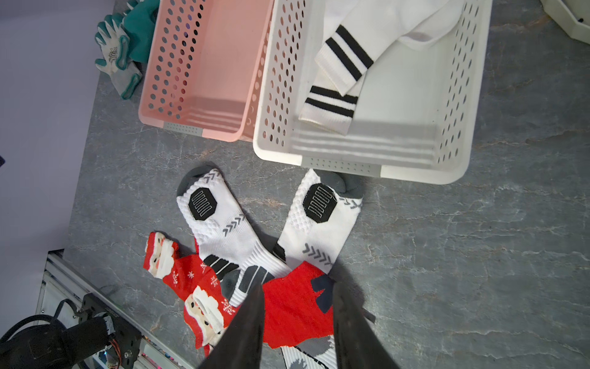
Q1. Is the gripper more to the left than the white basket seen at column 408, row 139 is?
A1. Yes

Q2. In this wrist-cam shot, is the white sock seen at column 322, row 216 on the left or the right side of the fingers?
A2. Right

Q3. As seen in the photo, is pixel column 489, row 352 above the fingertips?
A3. No

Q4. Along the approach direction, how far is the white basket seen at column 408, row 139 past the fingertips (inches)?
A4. 7 inches

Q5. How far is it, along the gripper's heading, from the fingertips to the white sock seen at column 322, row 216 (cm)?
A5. 17 centimetres

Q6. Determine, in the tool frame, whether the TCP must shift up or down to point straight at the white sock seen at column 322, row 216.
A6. Down

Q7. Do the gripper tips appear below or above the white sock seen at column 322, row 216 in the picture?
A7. Below

